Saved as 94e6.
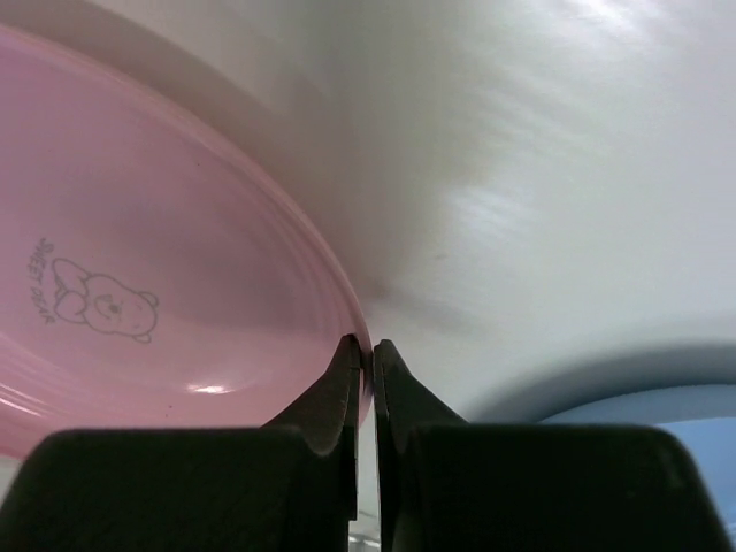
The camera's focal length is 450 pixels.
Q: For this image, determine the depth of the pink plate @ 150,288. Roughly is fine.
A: 15 centimeters
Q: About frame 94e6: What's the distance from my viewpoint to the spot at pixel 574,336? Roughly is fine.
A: 16 centimeters
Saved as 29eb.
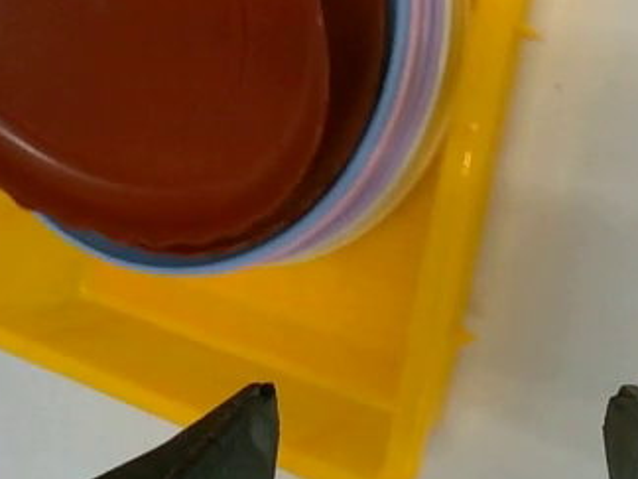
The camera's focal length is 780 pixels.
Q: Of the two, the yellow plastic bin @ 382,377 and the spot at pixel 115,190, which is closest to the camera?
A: the spot at pixel 115,190
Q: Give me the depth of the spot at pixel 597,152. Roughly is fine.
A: 30 centimeters
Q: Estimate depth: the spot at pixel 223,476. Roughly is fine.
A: 11 centimeters
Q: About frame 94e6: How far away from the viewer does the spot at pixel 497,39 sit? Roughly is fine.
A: 10 centimeters
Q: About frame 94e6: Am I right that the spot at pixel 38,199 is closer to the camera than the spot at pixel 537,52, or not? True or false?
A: false
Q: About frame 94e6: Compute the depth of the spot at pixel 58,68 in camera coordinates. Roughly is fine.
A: 11 centimeters
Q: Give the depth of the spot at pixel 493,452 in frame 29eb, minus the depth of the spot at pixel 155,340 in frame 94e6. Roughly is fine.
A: 16 centimeters
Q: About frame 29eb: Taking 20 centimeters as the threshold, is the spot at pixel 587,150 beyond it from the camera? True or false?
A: true
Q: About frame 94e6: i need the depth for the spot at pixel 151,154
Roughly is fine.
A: 12 centimeters
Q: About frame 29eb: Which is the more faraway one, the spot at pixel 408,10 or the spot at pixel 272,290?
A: the spot at pixel 272,290
